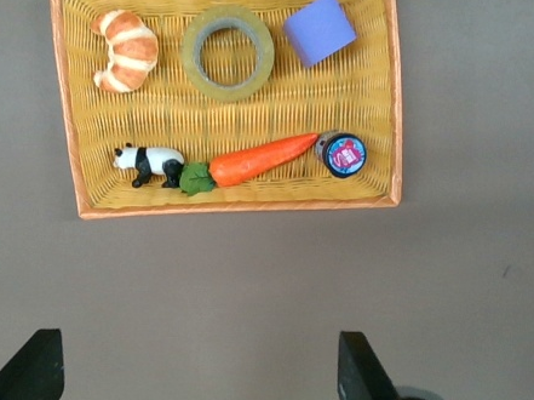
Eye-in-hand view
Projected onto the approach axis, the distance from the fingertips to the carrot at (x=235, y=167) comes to 17.1 inches.
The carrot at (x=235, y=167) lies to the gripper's right.
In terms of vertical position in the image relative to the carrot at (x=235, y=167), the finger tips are further down.
